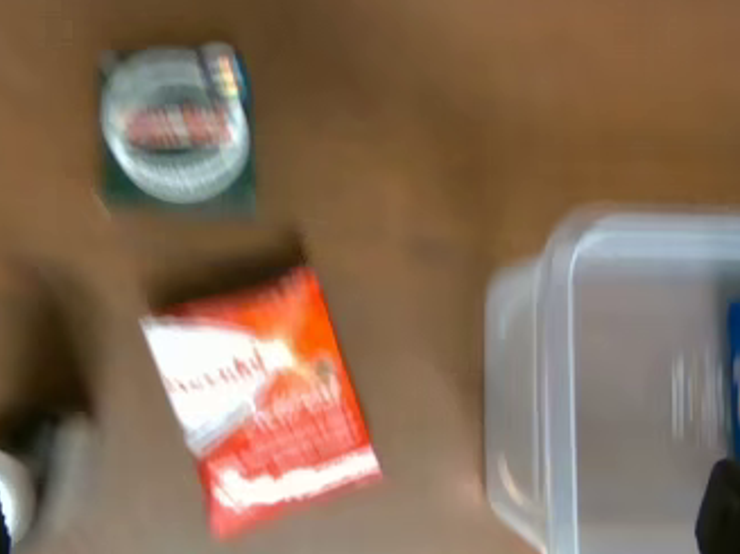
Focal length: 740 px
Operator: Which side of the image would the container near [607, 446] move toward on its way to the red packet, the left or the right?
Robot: left
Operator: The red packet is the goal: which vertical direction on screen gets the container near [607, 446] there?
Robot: up
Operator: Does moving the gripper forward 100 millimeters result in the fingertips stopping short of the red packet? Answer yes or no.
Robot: yes
